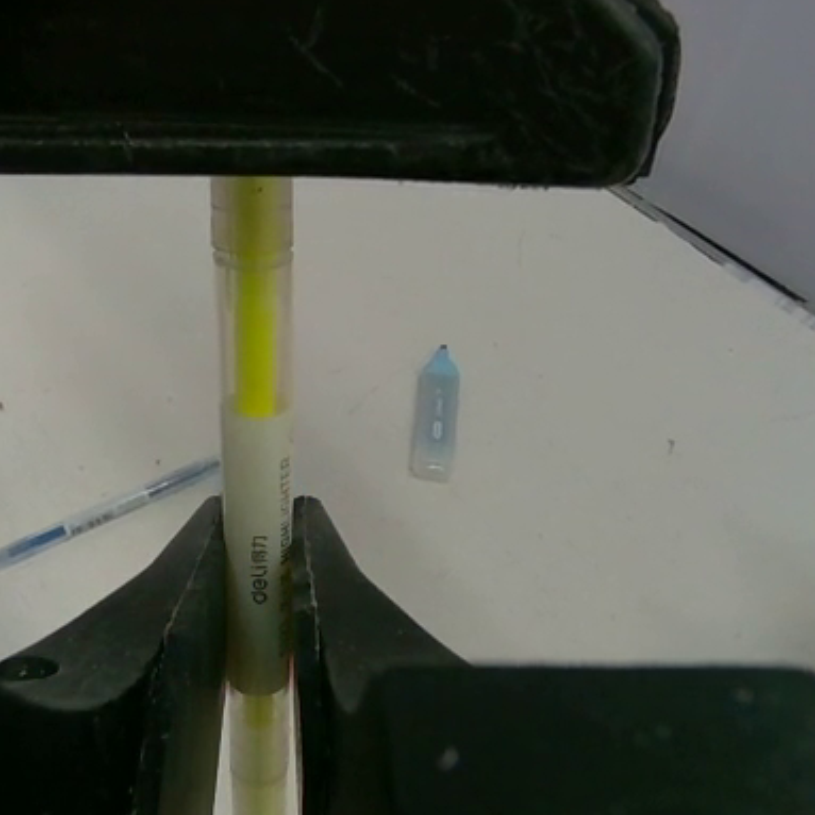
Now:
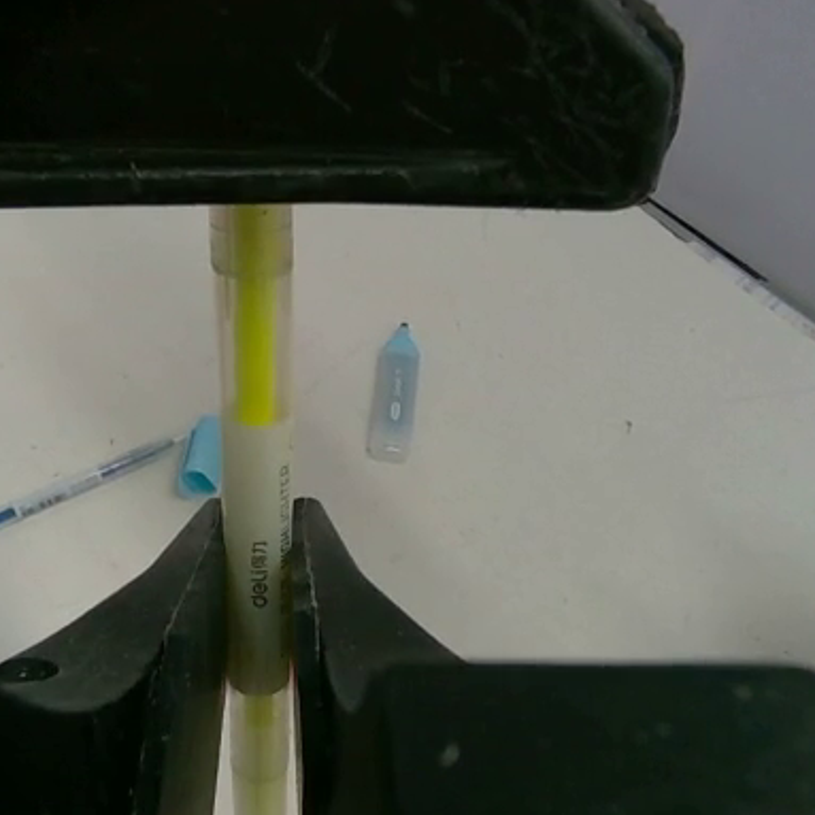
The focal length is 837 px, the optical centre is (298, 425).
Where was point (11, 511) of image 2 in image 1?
[61, 530]
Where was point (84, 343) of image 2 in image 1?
[129, 367]
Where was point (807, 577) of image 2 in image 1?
out of view
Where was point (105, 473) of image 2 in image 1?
[152, 492]
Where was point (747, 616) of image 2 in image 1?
[800, 632]
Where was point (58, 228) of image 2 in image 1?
[103, 258]
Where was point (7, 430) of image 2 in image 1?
[56, 452]
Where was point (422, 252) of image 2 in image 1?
[459, 276]
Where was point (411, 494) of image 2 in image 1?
[455, 512]
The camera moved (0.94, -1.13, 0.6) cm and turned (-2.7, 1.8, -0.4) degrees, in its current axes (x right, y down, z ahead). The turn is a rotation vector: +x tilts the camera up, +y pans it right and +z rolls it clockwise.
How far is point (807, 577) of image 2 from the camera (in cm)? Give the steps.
Match in image 1: out of view, so can't triangulate
Depth ≈ 45.7 cm
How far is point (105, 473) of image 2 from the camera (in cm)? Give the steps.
Match in image 1: (152, 492)
Lens distortion: small
Corrected for the turn = (152, 492) rotated by (2.7, -1.8, 0.4) degrees = (125, 452)
Shift in y = 452 - 473 = -21 px
Pixels from centre = 452 - 425 = 27 px
Depth = (focal length * move down - pixels from centre * move ahead) / shift = (837 * (-1.13) - 27 * 0.6) / (-21) = (-945.81 - 16.2) / (-21) = -962.01 / (-21) = 45.8 cm
